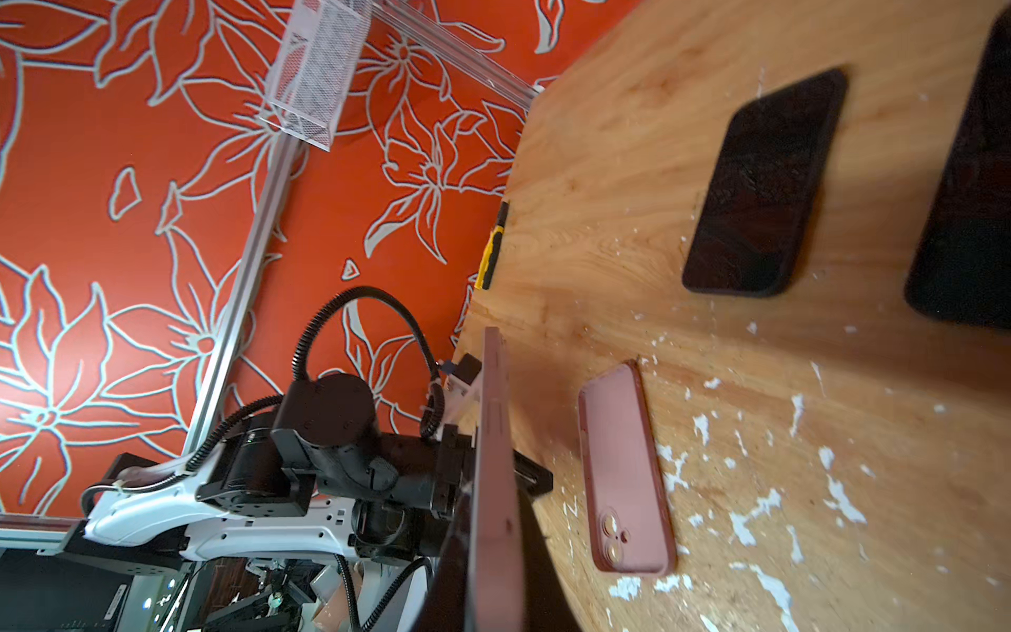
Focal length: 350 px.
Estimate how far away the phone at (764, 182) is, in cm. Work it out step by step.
Real span: about 15.1 cm
Endpoints: (730, 294), (795, 83)
Span in pixels = sqrt((795 - 730)^2 + (294 - 83)^2) = 221 px
Distance from the camera = focal length * real span / span in pixels = 350 * 15.1 / 221 = 23.9 cm
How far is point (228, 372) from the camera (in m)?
0.674
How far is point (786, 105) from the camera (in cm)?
25.7
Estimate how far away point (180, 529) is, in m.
0.386
